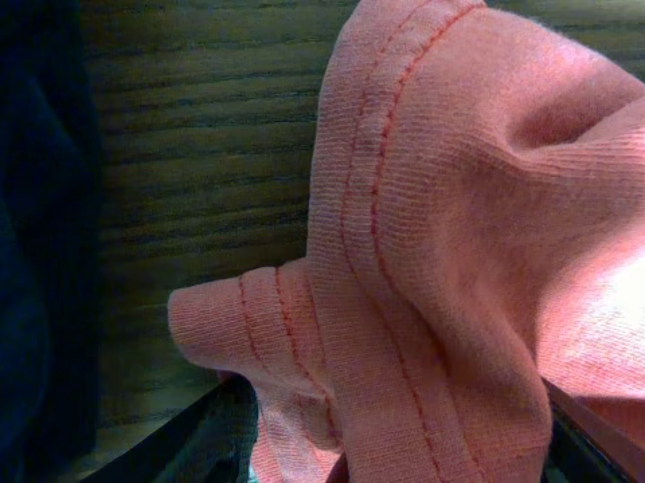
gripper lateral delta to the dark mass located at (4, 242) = Left 0.05 m
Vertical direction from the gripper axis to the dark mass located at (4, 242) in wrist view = Up
